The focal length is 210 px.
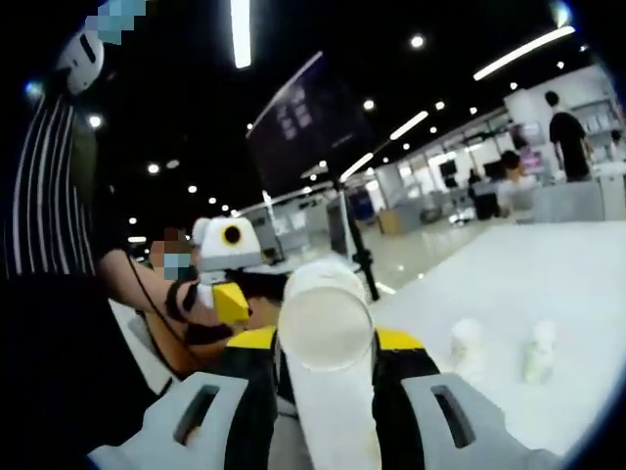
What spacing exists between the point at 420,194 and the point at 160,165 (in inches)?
213.51

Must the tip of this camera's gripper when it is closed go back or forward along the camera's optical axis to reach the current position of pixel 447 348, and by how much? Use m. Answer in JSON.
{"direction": "forward", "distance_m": 0.204}

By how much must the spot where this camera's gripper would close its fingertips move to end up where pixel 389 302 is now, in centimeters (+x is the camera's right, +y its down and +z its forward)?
(21.1, 15.8, 52.2)

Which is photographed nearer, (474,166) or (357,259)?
(357,259)

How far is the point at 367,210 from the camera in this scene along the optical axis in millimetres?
5229

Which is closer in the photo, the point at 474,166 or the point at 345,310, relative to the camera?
the point at 345,310

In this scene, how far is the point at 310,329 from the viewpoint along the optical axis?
0.09 metres

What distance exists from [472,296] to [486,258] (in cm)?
26.9

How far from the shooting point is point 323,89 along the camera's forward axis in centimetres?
52.1

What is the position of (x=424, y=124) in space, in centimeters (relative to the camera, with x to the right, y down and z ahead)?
(253.6, -286.8, 422.5)

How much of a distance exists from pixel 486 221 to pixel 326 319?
4.80 metres

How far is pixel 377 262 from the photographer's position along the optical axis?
12.630ft

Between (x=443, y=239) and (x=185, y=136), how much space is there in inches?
190.25

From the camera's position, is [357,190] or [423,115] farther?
[357,190]

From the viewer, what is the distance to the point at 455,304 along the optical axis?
1.540 feet

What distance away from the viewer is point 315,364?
0.09 metres

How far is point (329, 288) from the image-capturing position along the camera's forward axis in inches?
3.70

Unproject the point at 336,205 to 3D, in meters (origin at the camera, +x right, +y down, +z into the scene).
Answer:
(0.047, -0.116, 0.718)

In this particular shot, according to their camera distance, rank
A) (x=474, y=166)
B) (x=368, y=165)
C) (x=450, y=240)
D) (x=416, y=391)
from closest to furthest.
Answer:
(x=416, y=391)
(x=450, y=240)
(x=474, y=166)
(x=368, y=165)

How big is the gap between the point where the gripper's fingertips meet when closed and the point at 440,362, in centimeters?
33.6

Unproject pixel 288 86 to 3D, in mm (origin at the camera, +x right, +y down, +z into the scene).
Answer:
(-128, -545, 592)

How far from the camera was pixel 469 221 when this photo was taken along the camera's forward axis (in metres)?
3.91

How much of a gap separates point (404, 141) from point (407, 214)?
6.264 ft

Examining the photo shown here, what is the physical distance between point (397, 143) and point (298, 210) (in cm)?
314.3

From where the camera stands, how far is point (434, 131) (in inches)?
163.35

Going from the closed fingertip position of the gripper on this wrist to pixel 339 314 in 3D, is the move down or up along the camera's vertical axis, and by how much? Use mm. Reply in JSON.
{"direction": "up", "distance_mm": 19}

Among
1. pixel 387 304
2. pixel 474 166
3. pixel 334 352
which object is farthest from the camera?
pixel 474 166
